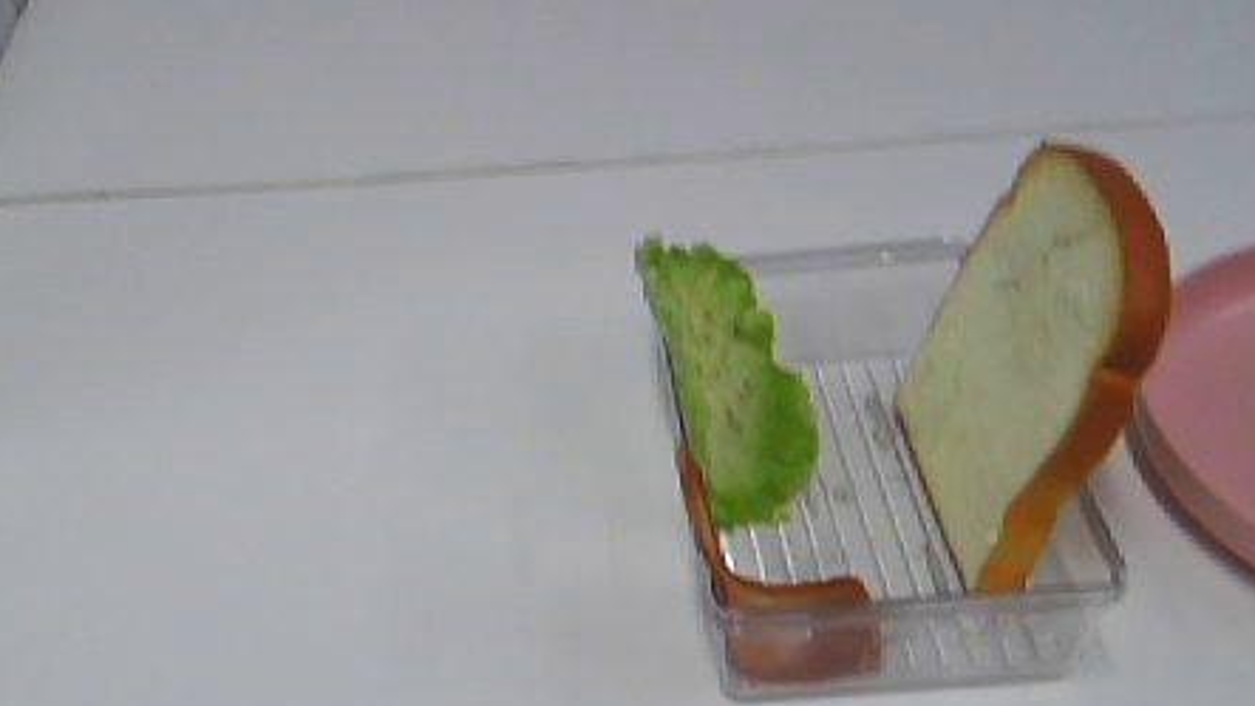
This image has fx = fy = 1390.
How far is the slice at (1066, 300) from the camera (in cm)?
48.1
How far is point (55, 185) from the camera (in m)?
0.718
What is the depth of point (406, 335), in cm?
62.6
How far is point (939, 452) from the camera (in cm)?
53.1
